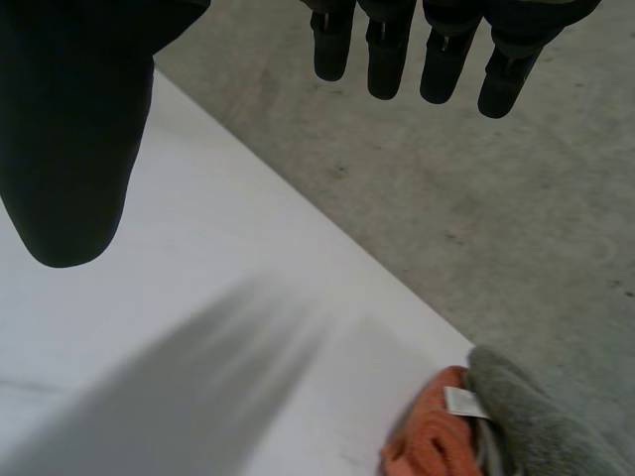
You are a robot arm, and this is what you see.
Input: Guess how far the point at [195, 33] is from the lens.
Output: About 26.1 inches
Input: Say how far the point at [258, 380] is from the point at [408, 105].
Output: About 18.0 inches
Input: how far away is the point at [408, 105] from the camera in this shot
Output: About 22.9 inches
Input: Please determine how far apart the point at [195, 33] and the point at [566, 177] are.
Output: About 24.5 inches
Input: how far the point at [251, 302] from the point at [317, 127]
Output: About 14.6 inches
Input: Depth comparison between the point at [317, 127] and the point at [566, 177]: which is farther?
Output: The point at [317, 127]
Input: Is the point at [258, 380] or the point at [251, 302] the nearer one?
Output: The point at [258, 380]
